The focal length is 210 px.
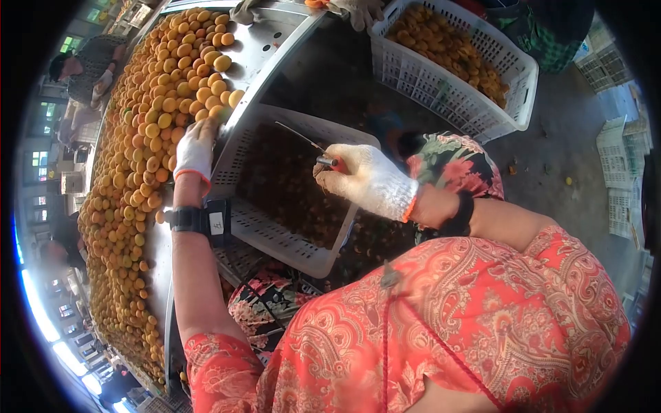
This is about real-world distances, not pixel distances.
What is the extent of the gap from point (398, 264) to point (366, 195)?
88 mm

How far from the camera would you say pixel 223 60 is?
1.120ft

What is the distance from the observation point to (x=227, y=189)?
783mm

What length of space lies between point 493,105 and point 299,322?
63.5 centimetres

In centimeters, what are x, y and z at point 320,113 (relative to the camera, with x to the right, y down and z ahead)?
(-6.8, -35.3, 77.2)

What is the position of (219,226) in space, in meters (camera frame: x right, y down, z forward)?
(-0.165, 0.033, 0.262)

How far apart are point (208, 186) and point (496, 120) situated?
71.9 centimetres

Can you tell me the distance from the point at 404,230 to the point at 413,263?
1.701 feet

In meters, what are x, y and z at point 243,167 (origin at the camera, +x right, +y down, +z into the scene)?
(-0.393, -0.151, 0.814)

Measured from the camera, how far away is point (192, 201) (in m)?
0.249

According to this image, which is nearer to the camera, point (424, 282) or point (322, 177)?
point (424, 282)

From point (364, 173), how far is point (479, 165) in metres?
0.166

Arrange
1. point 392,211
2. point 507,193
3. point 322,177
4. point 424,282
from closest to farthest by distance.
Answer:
point 424,282, point 392,211, point 322,177, point 507,193

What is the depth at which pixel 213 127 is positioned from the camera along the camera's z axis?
0.294m

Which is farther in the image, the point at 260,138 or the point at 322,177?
the point at 260,138

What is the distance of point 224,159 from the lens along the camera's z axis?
70.5cm

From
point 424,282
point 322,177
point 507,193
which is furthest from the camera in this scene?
point 507,193

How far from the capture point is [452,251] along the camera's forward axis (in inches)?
7.31

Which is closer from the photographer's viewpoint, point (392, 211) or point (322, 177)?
point (392, 211)

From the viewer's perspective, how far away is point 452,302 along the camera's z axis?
14.8 centimetres

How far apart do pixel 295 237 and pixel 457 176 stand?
0.526 meters

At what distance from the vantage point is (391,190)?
22.2cm

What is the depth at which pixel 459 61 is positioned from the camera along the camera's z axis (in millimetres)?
519
